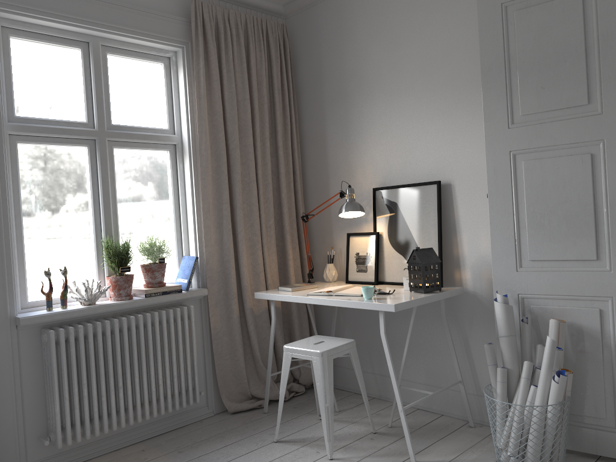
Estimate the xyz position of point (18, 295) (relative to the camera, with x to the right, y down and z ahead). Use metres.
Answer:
(-1.49, 0.34, 2.75)

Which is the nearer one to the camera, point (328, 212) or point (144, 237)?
point (144, 237)

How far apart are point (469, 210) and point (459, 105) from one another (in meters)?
0.59

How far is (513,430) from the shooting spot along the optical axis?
7.94ft

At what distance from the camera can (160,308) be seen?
10.5ft

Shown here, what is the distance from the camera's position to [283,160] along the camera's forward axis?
373 cm

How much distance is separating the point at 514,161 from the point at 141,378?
7.65 ft

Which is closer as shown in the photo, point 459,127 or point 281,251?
point 459,127

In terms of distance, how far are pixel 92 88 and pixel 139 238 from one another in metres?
0.91

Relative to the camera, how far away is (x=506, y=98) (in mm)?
2669

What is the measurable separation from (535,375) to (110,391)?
217 cm

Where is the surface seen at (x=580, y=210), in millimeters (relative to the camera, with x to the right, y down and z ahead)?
(1274, -85, 2491)

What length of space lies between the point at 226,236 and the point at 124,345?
0.91 m

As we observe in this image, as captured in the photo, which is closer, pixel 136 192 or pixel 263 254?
pixel 136 192

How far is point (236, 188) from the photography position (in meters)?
3.45

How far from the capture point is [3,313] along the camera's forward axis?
2.61 meters

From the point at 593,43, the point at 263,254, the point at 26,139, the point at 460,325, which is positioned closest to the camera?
the point at 593,43

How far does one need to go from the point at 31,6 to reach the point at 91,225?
1.18 metres

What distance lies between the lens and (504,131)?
268cm

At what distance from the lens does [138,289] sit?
314 cm

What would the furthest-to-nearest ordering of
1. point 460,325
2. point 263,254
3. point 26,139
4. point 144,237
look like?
point 263,254 → point 144,237 → point 460,325 → point 26,139

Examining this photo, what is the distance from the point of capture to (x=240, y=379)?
11.4 feet

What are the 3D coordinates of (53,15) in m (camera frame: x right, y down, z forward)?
(-1.35, -1.13, 2.83)
